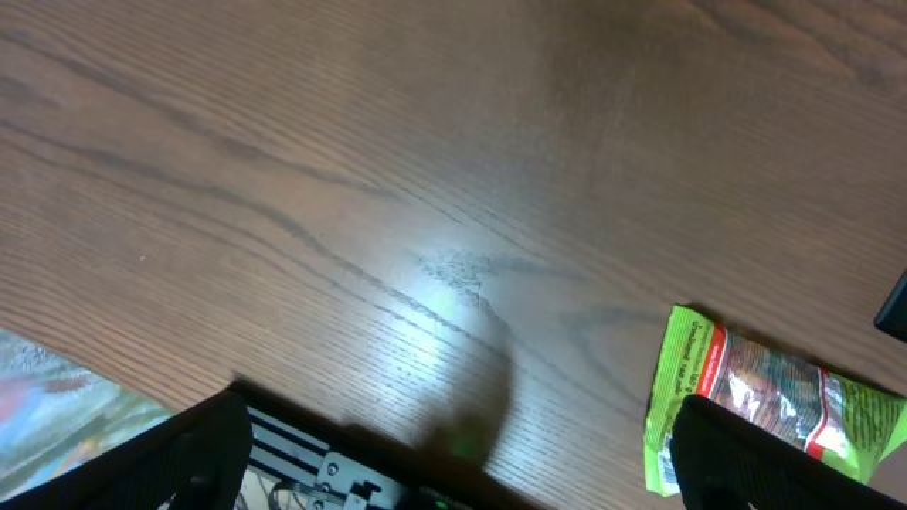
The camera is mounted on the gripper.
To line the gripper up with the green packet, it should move 240 mm to the right and 148 mm down.
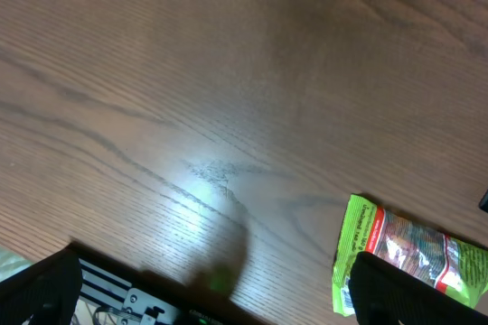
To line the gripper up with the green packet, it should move 245 mm to the right and 148 mm down.
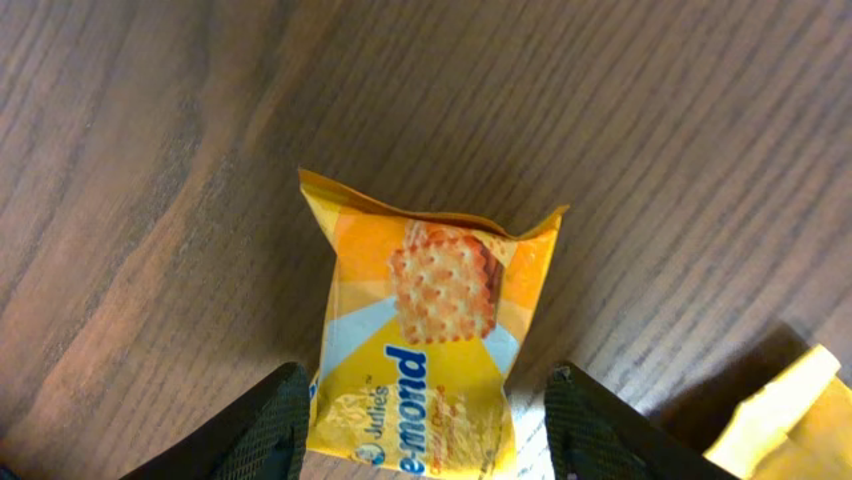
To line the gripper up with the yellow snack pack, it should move 4 mm to the right and 22 mm up.
